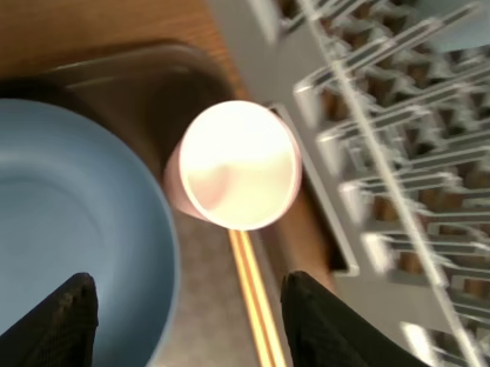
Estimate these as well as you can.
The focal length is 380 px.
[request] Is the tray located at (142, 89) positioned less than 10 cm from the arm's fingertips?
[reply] no
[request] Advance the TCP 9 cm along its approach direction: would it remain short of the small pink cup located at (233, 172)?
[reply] yes
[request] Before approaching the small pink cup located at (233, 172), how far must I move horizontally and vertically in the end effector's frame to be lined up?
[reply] right by 3.1 cm, down by 6.0 cm
